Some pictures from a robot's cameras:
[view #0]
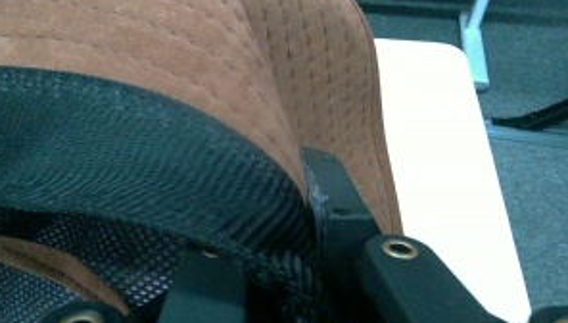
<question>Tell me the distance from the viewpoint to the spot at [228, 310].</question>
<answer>60 mm</answer>
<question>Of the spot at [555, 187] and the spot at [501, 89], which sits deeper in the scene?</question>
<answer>The spot at [501, 89]</answer>
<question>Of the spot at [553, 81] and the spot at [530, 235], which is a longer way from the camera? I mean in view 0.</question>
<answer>The spot at [553, 81]</answer>
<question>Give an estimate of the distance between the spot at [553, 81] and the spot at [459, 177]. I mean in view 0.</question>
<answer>1368 mm</answer>
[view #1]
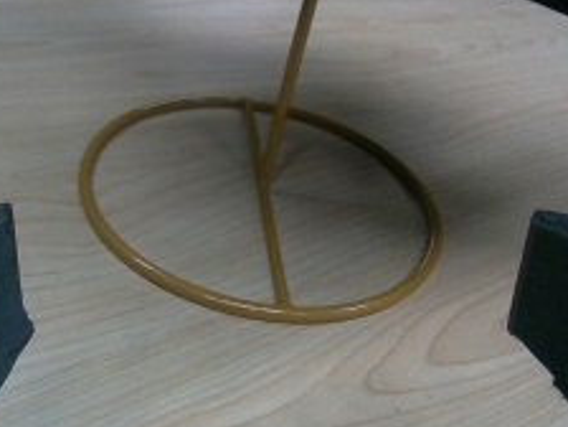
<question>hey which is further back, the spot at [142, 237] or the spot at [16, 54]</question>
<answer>The spot at [16, 54]</answer>
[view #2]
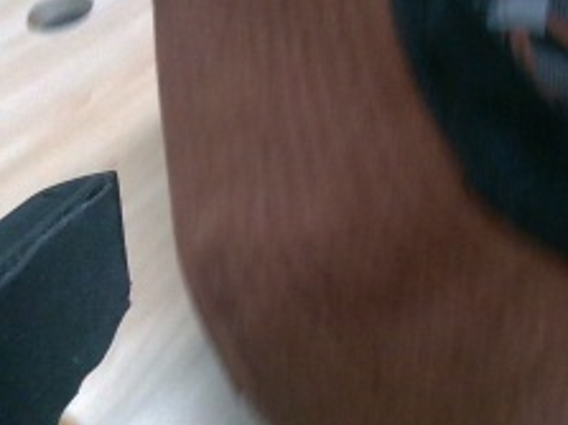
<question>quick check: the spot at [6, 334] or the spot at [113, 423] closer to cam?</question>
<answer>The spot at [6, 334]</answer>
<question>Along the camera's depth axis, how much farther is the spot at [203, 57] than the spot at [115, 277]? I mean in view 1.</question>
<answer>174 mm</answer>
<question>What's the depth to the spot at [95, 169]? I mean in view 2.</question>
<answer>323 mm</answer>
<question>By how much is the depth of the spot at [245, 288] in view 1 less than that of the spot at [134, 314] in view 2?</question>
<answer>65 mm</answer>
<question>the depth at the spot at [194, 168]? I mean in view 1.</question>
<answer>255 mm</answer>
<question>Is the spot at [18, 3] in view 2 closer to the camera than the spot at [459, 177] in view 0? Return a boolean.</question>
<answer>False</answer>
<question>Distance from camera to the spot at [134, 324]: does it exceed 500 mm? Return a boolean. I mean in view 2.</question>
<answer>False</answer>
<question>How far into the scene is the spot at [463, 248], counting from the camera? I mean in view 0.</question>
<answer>290 mm</answer>
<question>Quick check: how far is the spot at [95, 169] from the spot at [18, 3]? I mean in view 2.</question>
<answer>208 mm</answer>
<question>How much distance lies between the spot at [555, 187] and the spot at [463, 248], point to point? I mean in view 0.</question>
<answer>1024 mm</answer>
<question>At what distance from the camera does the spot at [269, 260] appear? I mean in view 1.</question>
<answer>216 mm</answer>
